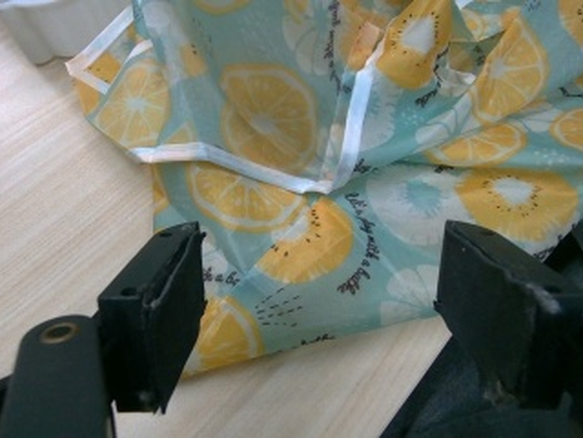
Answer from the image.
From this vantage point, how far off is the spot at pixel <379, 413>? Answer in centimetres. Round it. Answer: about 15cm
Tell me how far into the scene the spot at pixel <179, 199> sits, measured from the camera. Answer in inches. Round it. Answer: about 7in
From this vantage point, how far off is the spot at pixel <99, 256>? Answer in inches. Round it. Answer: about 7in
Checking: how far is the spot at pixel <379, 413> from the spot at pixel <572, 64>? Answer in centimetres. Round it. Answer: about 18cm
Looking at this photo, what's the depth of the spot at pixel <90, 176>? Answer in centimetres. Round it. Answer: about 19cm
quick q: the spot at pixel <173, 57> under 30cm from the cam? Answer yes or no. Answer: yes
